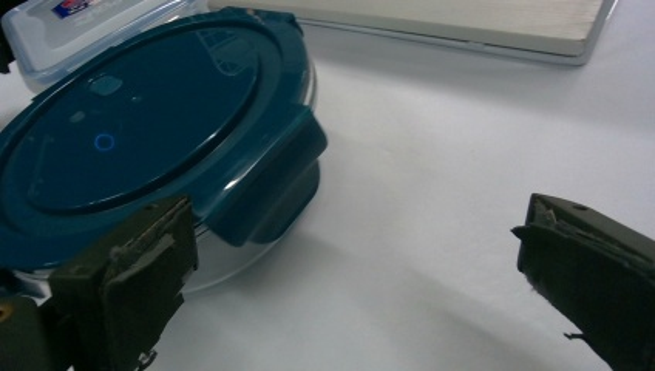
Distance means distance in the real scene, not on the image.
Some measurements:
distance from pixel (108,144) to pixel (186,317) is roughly 82 mm
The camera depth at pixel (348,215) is 165 mm.
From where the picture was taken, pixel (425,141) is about 182 mm away.
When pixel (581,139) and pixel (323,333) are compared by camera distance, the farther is pixel (581,139).
